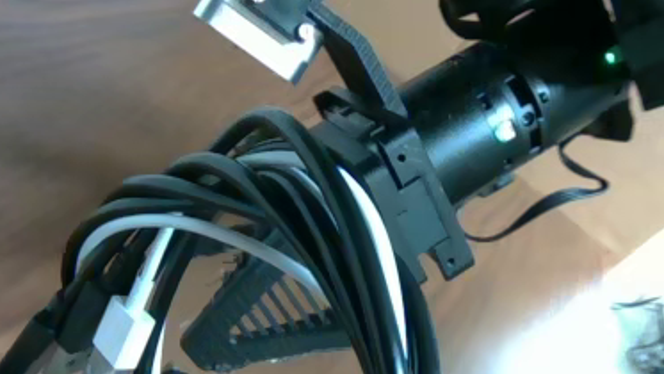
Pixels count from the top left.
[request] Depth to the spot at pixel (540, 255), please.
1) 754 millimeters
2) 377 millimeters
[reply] 1)
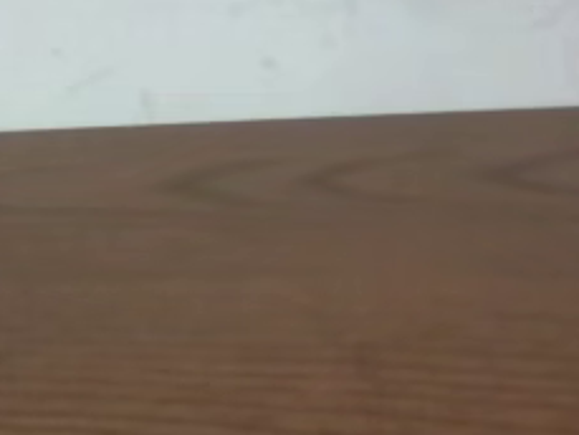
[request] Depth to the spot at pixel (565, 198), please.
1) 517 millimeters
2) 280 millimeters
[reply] 1)
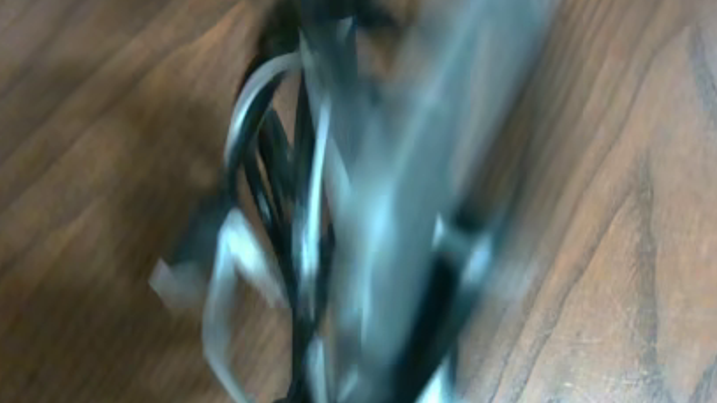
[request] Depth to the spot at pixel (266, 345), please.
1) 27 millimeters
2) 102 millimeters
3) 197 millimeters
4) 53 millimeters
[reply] 3)
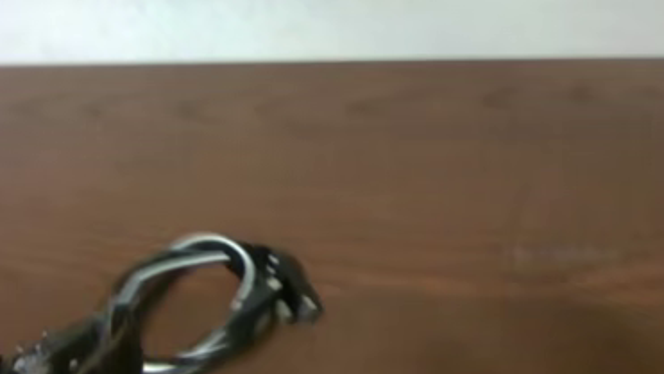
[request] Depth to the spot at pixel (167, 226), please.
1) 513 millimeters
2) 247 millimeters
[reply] 1)
